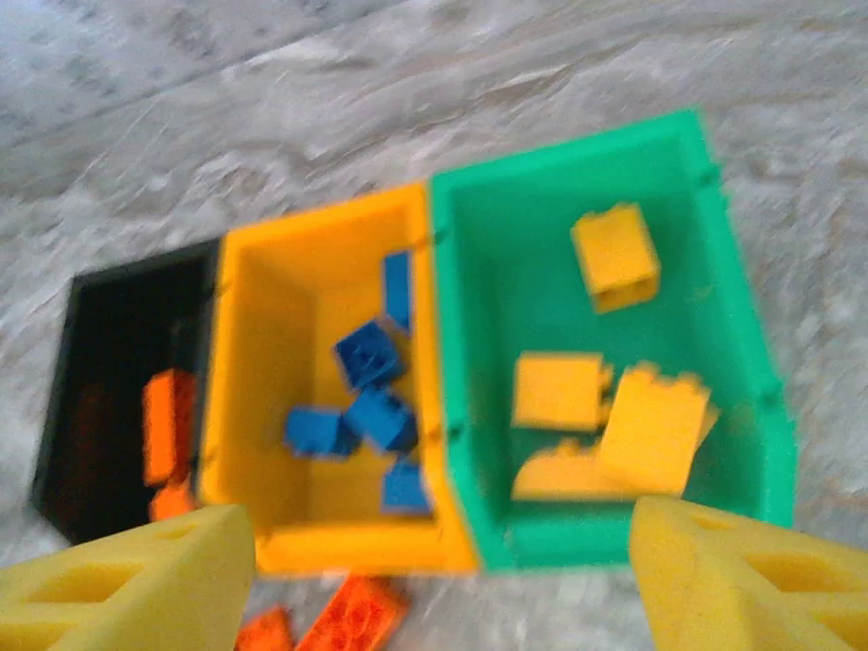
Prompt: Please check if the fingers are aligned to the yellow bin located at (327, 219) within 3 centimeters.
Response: no

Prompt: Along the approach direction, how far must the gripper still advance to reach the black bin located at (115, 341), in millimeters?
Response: Approximately 236 millimeters.

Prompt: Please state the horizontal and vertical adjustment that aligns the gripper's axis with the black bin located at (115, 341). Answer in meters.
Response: Shift 0.208 meters to the left and 0.083 meters down.

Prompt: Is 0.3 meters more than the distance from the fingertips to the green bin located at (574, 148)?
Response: yes

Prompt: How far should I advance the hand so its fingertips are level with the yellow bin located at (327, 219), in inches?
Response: It's 7.9 inches.

